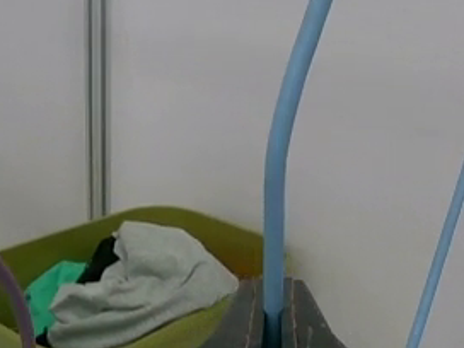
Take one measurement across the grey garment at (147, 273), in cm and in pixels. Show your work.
Real span ≈ 17.4 cm
Opposite edges: (54, 315), (203, 248)
Apparent span = √((203 - 54)² + (315 - 248)²) = 163 px
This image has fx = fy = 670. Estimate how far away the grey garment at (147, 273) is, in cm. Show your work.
Depth = focal length · real span / apparent span = 670 · 17.4 / 163 = 71.5 cm
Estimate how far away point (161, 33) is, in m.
0.969
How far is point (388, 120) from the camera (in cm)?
78.6
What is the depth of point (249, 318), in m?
0.119
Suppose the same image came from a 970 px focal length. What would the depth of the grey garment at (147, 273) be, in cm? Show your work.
Depth = focal length · real span / apparent span = 970 · 17.4 / 163 = 103.5 cm
